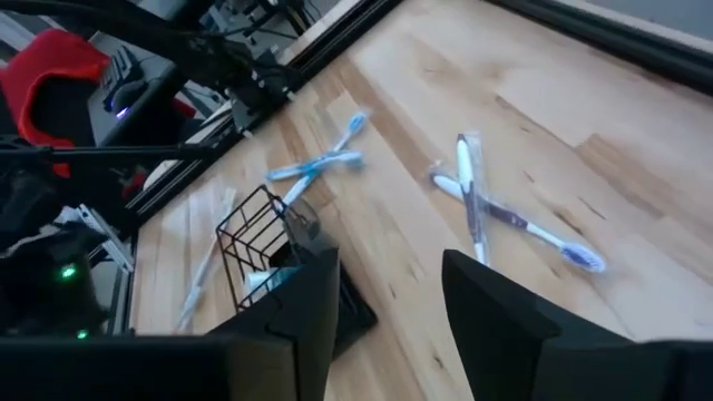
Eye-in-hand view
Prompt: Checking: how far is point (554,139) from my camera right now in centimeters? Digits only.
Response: 34.1

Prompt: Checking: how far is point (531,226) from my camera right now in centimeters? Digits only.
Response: 30.5

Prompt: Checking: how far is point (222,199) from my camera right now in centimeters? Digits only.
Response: 60.8

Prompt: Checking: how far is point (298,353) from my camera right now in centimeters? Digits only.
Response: 6.2

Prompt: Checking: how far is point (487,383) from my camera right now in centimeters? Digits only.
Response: 7.7

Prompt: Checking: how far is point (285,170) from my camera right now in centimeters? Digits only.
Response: 53.8

